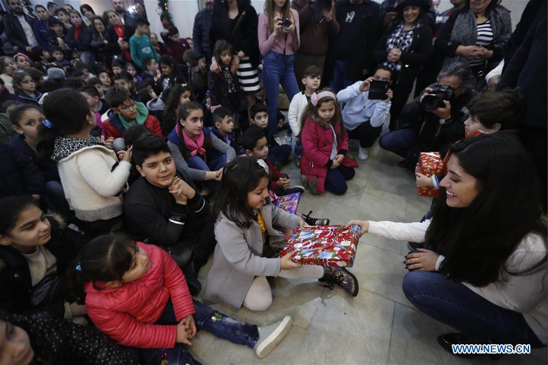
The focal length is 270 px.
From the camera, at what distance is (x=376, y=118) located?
2963 millimetres

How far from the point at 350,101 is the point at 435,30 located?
1.50 meters

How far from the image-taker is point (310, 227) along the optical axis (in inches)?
62.4

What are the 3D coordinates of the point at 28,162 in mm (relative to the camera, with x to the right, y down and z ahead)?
(-1678, -137, 1813)

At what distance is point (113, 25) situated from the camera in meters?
4.86

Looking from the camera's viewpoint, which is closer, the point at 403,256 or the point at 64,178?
the point at 64,178

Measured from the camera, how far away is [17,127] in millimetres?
1962

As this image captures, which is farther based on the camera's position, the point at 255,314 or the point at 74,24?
the point at 74,24

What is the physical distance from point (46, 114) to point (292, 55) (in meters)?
2.50

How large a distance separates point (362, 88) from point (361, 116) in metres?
0.33

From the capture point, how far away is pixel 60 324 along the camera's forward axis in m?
1.07

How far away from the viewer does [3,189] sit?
5.47 feet

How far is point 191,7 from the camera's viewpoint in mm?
7328

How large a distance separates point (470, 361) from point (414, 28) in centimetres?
303

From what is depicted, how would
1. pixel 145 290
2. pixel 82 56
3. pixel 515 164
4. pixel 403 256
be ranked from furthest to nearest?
pixel 82 56 → pixel 403 256 → pixel 145 290 → pixel 515 164

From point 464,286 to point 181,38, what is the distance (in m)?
6.34

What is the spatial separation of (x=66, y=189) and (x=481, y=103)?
8.96 ft

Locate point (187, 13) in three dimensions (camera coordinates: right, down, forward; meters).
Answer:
(-2.42, -4.73, 7.43)

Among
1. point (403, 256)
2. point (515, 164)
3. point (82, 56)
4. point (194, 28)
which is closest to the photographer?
point (515, 164)

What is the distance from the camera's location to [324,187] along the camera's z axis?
8.86 ft

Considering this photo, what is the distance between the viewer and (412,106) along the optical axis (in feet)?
9.11

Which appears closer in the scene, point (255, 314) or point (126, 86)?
point (255, 314)

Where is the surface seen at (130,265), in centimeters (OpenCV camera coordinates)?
(-64, 37, 119)
